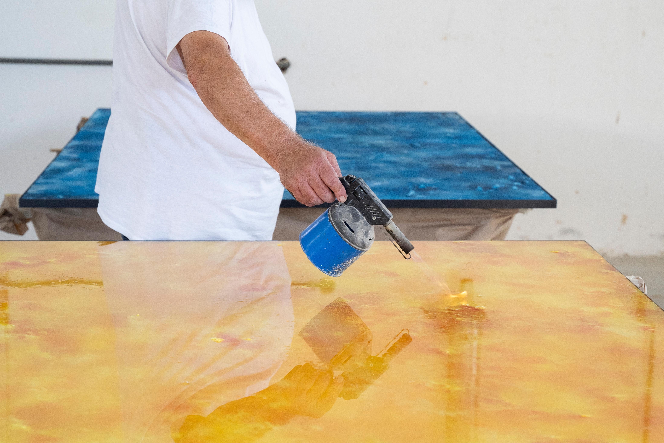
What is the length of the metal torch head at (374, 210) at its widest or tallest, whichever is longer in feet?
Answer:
0.5 ft
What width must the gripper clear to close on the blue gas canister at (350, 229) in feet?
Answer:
0.3 ft
